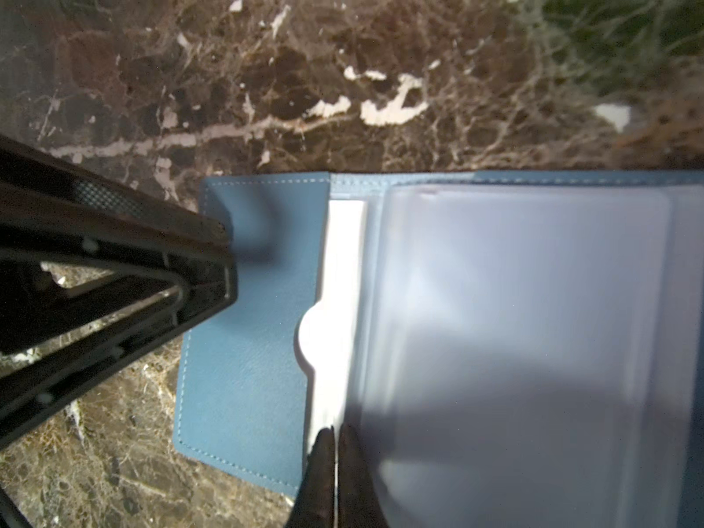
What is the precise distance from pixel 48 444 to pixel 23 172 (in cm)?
16.1

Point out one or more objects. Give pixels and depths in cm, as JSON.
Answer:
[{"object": "white strip", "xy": [340, 284], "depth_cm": 10.0}]

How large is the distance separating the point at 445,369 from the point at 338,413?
3.8 centimetres

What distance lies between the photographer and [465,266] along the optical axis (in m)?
0.087

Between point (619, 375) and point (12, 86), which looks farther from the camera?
point (12, 86)

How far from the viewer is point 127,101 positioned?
0.447 ft

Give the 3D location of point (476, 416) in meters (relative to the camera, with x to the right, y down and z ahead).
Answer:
(0.035, 0.040, 0.085)

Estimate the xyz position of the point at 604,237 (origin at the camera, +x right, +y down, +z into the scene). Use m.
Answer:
(0.062, -0.006, 0.078)

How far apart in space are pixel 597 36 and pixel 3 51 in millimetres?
299

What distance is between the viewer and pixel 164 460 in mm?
125

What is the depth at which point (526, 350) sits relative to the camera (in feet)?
0.267

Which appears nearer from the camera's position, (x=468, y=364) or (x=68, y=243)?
(x=68, y=243)

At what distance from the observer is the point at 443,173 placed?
9.3cm

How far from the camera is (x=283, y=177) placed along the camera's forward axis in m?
0.108

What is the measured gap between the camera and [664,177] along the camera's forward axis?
0.076 meters

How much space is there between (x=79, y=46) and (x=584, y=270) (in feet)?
0.783

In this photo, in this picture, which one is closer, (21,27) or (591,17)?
(591,17)

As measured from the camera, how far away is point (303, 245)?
10.5cm
